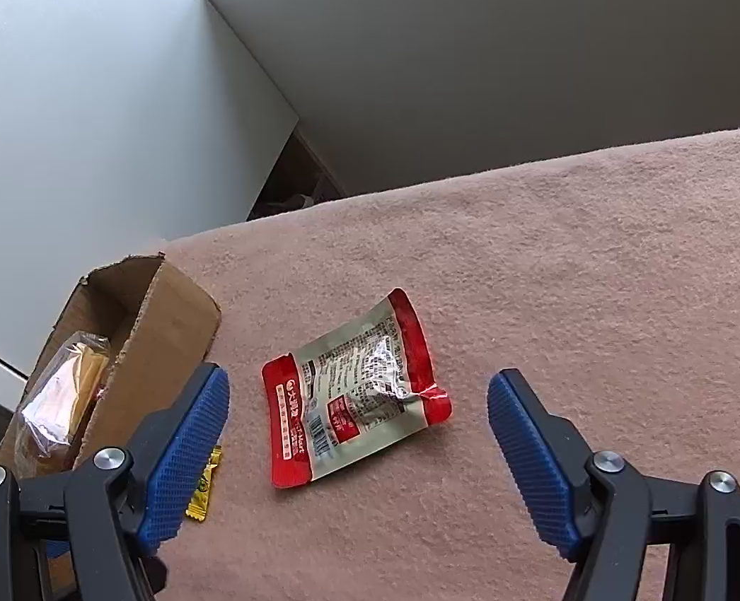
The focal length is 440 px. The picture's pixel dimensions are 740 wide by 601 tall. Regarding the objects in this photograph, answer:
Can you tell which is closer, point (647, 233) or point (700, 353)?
point (700, 353)

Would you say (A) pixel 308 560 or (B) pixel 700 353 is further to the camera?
(A) pixel 308 560

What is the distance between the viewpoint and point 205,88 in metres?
0.572

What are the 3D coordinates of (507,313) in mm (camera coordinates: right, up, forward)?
(65, -7, 199)

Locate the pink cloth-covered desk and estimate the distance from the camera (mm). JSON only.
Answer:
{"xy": [671, 307], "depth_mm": 156}

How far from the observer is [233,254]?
34.4 cm

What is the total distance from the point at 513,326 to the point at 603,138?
618mm

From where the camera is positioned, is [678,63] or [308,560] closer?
[308,560]

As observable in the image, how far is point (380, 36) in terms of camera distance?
22.89 inches

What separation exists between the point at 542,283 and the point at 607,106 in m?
0.570

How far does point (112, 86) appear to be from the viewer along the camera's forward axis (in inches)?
17.16

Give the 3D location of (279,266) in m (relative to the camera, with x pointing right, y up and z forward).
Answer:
(-0.064, 0.023, 0.303)

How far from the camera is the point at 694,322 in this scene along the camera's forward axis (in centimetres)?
14.7

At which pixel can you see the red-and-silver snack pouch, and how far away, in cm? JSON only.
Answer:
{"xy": [356, 399], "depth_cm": 19.7}

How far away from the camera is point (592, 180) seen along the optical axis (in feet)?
0.690

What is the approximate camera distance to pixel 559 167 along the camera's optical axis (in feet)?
0.740

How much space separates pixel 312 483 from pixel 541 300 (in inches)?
5.49

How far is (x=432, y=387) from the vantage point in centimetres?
19.4

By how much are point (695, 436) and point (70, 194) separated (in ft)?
1.845
